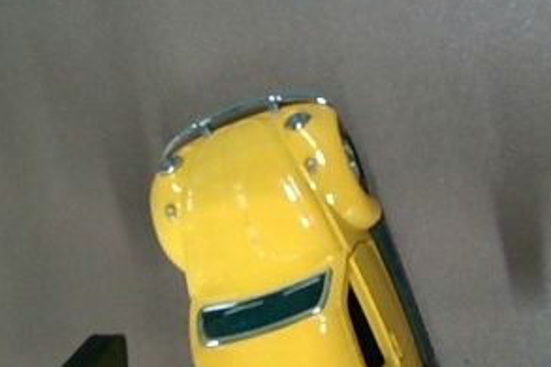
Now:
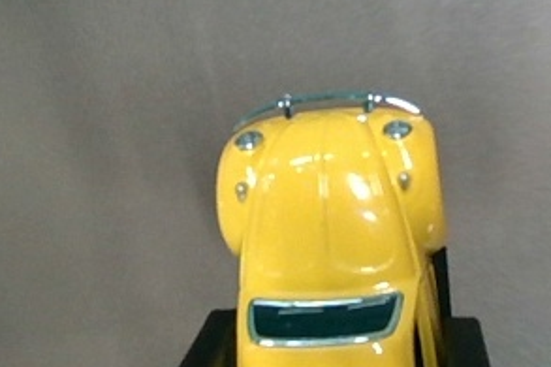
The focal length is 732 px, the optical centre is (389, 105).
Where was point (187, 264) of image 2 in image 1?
hidden
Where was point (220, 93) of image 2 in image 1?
[284, 88]
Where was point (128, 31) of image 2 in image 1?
[188, 17]
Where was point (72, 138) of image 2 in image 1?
[125, 130]
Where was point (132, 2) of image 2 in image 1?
out of view
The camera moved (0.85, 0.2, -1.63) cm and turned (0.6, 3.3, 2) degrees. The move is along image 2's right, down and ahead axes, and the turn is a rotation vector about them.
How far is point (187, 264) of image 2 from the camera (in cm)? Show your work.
In image 1: hidden, so can't triangulate
Estimated depth ≈ 19.5 cm
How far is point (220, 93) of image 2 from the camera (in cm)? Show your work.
In image 1: (284, 88)
Lens distortion: small
Corrected for the turn = (284, 88) rotated by (-0.6, -3.3, -2) degrees = (240, 100)
Disparity in x = 240 − 220 = 20 px
Pixels from centre = 240 − 389 = -149 px
Depth = (focal length × move right − pixels from centre × move ahead) / disparity = (732 × 0.85 − (-149) × (-1.63)) / 20 = (622.2 − 242.87) / 20 = 379.33 / 20 = 19.0 cm
